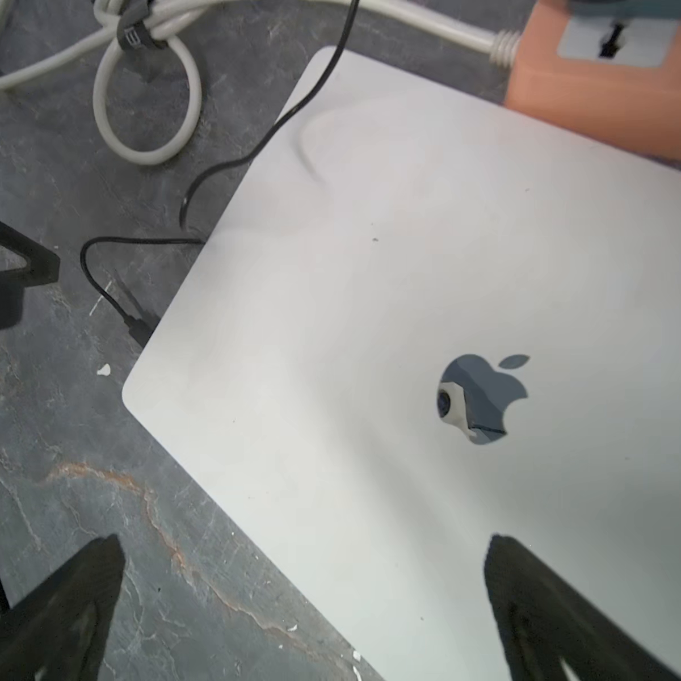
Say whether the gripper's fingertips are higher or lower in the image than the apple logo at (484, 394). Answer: In the image, the gripper's fingertips appear lower than the apple logo at (484, 394).
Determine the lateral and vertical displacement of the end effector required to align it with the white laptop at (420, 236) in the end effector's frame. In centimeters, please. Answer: The gripper should go 5.0cm to the right and 5.0cm up.
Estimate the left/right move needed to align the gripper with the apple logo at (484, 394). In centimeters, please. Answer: 7.0cm to the right, roughly.
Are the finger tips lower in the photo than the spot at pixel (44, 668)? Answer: No.
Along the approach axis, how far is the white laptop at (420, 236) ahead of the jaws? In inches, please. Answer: Around 4.2in to go.
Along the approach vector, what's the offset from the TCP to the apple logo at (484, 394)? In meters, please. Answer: Something like 0.064m.
